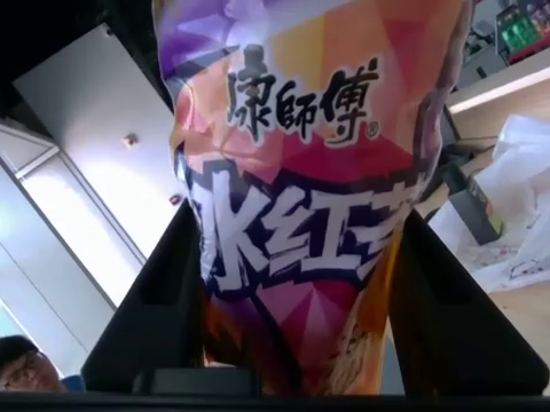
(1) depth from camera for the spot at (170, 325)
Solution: It's about 75mm away.
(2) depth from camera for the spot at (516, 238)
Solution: It's about 565mm away.
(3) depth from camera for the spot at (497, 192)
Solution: It's about 652mm away.
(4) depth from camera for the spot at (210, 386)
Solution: It's about 61mm away.
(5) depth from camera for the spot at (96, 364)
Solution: It's about 66mm away.
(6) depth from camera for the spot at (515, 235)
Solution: It's about 577mm away.
